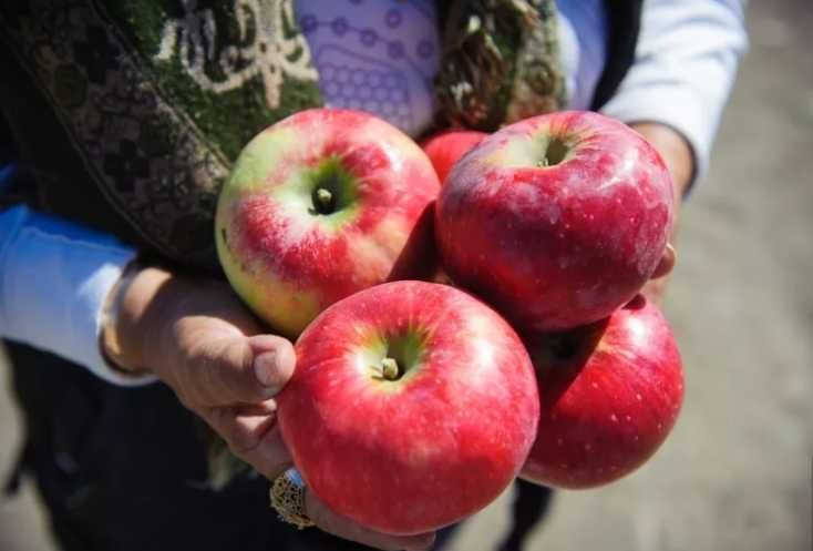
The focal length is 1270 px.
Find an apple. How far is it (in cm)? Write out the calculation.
Pixel: (409, 407)
Endpoints: (291, 453), (528, 360)
Size in pixels = √((528 - 291)² + (453 - 360)²) = 255 px
Actual size ≈ 8.8 cm
Depth = focal length × actual size / size in pixels = 1270 × 8.8 / 255 = 43.8 cm
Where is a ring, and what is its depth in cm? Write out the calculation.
Pixel: (290, 499)
Endpoints: (284, 472), (299, 529)
Size in pixels = √((299 - 284)² + (529 - 472)²) = 59 px
Actual size ≈ 2.3 cm
Depth = focal length × actual size / size in pixels = 1270 × 2.3 / 59 = 49.5 cm
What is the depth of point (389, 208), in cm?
48.3
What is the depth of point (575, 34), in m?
0.574
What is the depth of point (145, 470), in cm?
64.0
